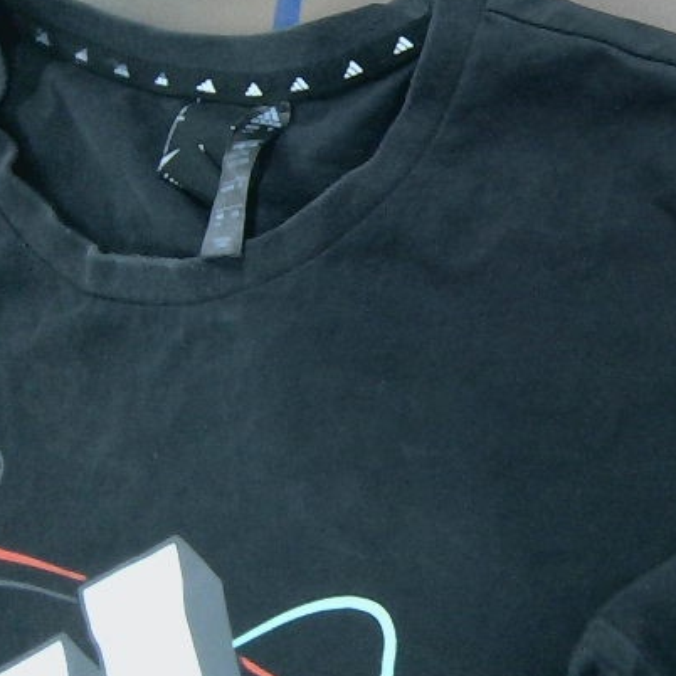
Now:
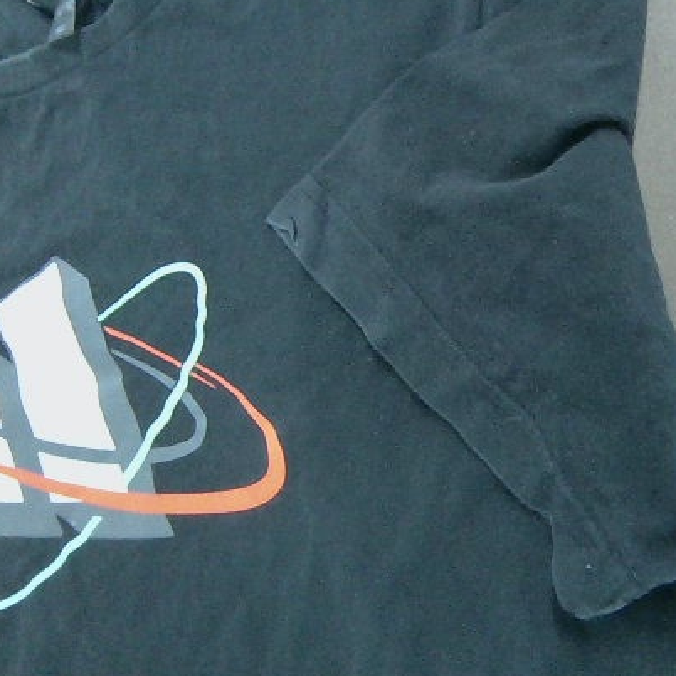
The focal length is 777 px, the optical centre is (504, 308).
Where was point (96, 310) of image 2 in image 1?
[231, 630]
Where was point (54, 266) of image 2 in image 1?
[174, 550]
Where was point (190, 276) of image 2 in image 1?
[373, 620]
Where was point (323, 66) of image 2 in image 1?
[581, 360]
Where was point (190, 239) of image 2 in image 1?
[377, 566]
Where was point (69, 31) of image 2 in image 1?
[235, 247]
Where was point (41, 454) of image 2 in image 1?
out of view
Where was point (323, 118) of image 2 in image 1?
[578, 433]
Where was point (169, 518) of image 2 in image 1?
out of view
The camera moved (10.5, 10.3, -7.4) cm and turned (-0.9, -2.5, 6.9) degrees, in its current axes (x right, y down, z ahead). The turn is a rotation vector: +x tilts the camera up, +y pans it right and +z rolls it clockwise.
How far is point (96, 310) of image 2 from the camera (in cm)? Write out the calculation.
Match in image 1: (231, 630)
Lens distortion: small
With the camera's turn undone = (231, 630) rotated by (0.9, 2.5, -6.9) degrees = (309, 639)
Parallax in y = 639 - 310 = 329 px
Pixels from centre = 639 - 308 = 331 px
Depth = (focal length · move down - pixels from centre · move ahead) / parallax = (777 · 10.3 - 331 · (-7.4)) / 329 = (8003.1 - (-2449.4)) / 329 = 10452.5 / 329 = 31.8 cm
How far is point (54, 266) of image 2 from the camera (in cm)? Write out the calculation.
Match in image 1: (174, 550)
Lens distortion: small
With the camera's turn undone = (174, 550) rotated by (0.9, 2.5, -6.9) degrees = (245, 568)
Parallax in y = 568 - 266 = 302 px
Pixels from centre = 568 - 308 = 260 px
Depth = (focal length · move down - pixels from centre · move ahead) / parallax = (777 · 10.3 - 260 · (-7.4)) / 302 = (8003.1 - (-1924)) / 302 = 9927.1 / 302 = 32.9 cm
